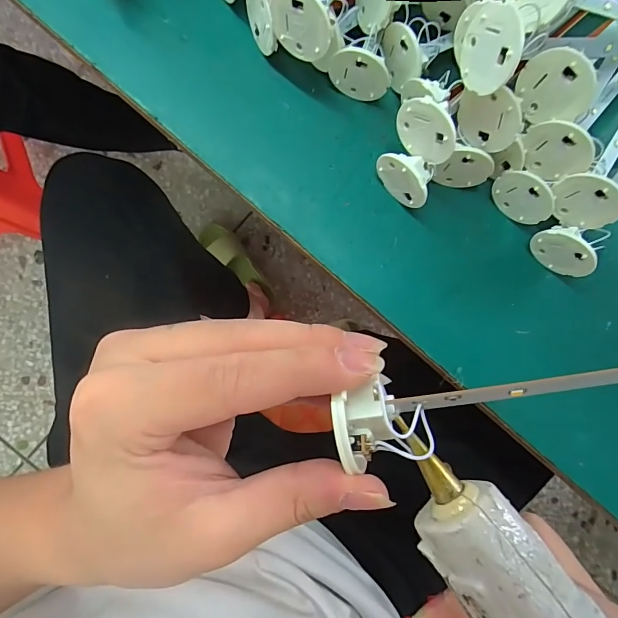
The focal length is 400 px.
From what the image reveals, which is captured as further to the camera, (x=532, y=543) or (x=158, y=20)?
(x=158, y=20)

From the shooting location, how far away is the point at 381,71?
0.244 m

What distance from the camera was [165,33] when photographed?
26.9 centimetres

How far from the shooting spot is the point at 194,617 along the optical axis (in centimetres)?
24.4

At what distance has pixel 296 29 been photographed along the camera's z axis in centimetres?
22.7

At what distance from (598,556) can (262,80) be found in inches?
51.70

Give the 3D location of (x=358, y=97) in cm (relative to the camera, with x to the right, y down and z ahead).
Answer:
(3.3, -14.0, 26.5)

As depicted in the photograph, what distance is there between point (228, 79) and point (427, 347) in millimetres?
223

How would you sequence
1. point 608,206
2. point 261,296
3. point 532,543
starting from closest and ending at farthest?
1. point 532,543
2. point 608,206
3. point 261,296

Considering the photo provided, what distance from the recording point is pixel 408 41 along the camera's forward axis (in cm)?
24.0

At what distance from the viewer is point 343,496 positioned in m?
0.122

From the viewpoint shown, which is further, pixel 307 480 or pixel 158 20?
pixel 158 20

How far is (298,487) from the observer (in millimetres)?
126

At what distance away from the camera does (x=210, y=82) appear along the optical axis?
0.879 feet

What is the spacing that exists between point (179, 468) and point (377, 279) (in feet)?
0.590

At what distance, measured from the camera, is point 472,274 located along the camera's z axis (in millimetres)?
272

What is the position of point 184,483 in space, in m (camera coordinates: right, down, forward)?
(-0.039, 0.055, 0.126)

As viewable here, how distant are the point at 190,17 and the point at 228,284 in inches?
19.87

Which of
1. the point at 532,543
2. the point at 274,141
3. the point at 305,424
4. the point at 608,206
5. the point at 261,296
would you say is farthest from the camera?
the point at 261,296

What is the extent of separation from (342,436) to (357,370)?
2.0cm

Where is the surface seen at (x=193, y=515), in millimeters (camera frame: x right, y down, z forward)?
(-36, 65, 126)

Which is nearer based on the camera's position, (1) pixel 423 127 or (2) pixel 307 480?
(2) pixel 307 480

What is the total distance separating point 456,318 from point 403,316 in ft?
0.119
